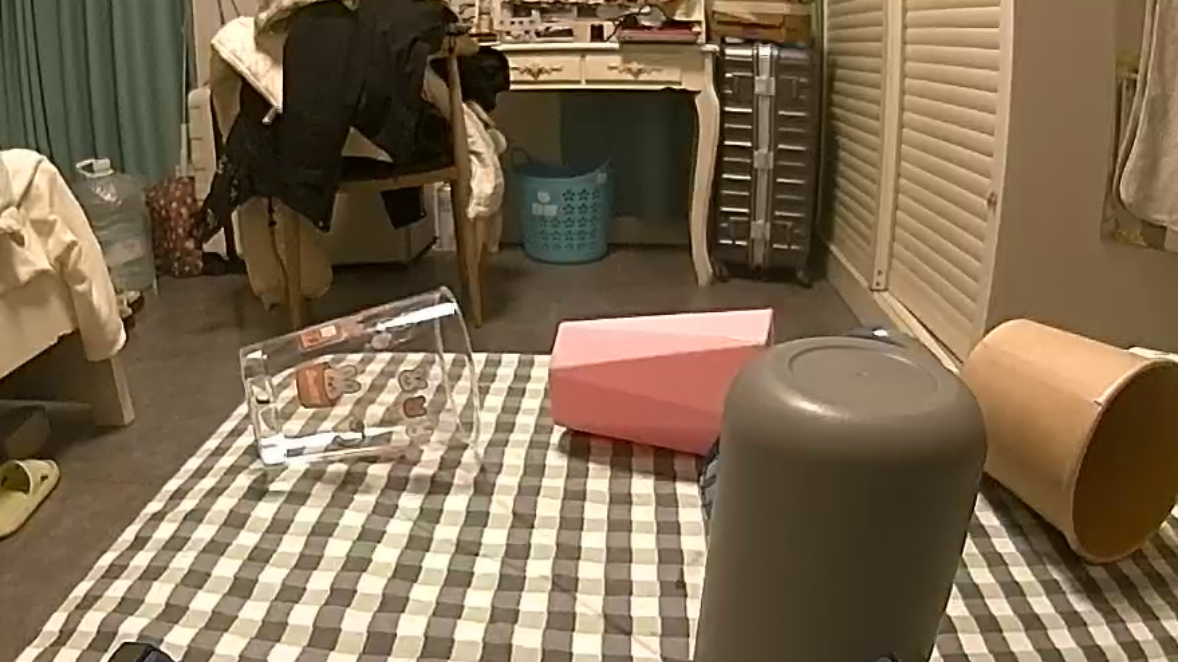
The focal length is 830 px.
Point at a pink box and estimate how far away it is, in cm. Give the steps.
Pixel: (649, 381)
Opposite edges: (658, 316), (666, 448)
Span in the image = √((666 - 658)² + (448 - 316)²) = 132 px
Physical span ≈ 5.7 cm
Distance = focal length · physical span / span in the image = 830 · 5.7 / 132 = 35.8 cm
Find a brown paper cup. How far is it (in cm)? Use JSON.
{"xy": [1087, 424], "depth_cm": 24.6}
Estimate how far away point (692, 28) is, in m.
2.125
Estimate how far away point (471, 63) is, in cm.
185.0
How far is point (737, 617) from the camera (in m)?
0.200
